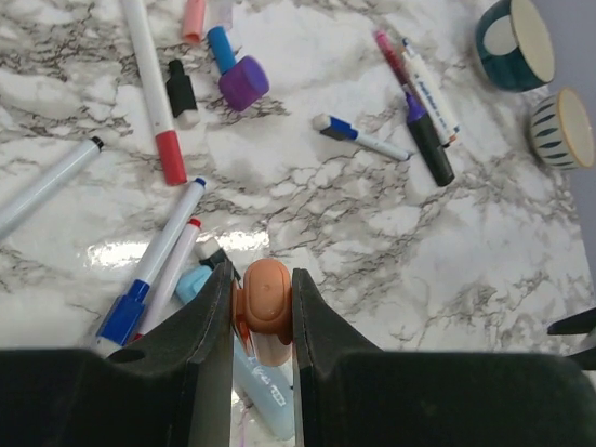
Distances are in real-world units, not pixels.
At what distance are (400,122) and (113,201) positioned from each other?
283mm

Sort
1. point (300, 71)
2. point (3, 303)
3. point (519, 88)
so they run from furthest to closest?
point (519, 88)
point (300, 71)
point (3, 303)

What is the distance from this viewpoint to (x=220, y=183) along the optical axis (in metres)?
0.270

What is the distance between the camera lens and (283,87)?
32.0 cm

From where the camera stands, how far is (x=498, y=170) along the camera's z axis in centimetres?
52.1

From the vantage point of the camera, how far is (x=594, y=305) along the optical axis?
636 millimetres

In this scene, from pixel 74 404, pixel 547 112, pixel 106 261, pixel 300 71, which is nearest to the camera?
pixel 74 404

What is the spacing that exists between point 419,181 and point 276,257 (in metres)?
0.190

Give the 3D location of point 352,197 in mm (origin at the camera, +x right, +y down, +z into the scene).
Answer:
(44, -21, 345)

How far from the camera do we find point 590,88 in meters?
0.684

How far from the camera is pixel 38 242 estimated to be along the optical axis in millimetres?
200

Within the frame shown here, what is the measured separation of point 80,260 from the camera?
21.0 centimetres

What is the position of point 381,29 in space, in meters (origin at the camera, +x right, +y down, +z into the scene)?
(0.082, -0.191, 0.417)

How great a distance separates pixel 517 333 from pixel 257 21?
0.421m

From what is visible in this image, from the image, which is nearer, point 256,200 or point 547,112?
point 256,200

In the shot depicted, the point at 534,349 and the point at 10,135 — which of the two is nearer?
the point at 10,135

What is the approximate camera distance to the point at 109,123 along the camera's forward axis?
0.760 feet

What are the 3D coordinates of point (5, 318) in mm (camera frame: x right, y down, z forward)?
(-132, 43, 186)

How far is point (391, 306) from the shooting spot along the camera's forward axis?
0.352 metres

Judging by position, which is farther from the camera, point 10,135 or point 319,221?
point 319,221

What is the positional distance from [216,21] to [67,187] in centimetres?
15.4

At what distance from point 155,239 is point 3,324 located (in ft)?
0.267

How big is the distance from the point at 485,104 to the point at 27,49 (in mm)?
493
